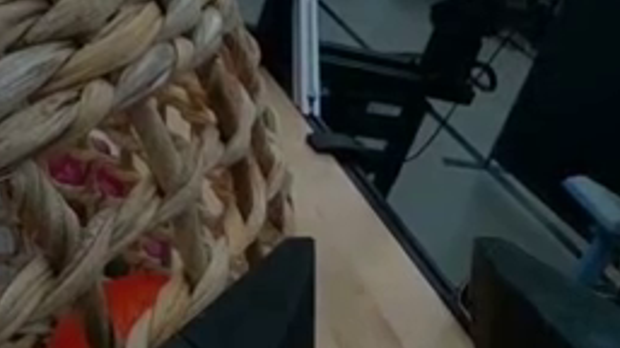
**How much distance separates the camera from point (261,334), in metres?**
Approx. 0.075 metres

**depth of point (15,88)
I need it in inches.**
Approx. 3.8 inches

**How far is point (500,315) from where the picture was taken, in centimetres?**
Approx. 9.3 centimetres

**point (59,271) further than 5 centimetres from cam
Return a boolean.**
True

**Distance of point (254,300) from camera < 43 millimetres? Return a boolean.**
False

